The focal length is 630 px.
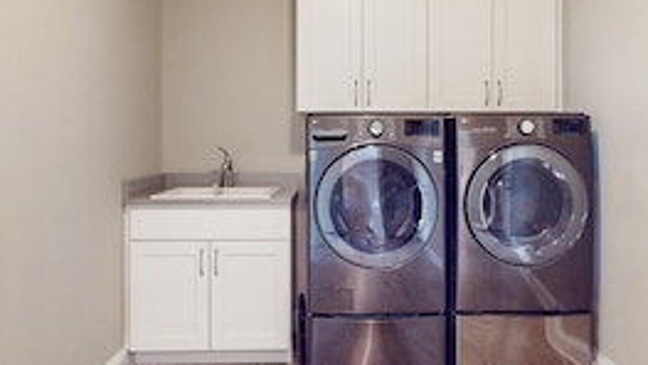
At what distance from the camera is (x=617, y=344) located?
2754 mm

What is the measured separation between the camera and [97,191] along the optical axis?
279cm

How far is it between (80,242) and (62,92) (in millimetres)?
613

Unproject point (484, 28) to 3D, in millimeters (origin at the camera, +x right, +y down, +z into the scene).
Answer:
(870, -837, 3310)

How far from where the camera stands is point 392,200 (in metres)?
3.00

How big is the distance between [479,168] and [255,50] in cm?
159

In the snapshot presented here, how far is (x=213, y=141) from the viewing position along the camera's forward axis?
149 inches

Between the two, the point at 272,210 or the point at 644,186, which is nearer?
the point at 644,186

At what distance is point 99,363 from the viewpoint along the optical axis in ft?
9.46

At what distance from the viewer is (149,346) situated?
322cm

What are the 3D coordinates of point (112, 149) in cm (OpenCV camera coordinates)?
(-96, -16, 297)

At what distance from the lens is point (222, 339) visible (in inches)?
127

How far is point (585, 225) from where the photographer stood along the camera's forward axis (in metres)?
2.89

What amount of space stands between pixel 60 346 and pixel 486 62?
240 cm

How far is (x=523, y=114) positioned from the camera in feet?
9.45

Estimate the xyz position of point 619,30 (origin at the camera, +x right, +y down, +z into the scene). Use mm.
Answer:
(1302, -670, 2661)

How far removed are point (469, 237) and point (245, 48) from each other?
176cm

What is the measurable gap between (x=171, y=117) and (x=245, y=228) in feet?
3.25

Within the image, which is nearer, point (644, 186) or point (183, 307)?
point (644, 186)

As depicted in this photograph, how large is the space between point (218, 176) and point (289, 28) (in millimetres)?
978
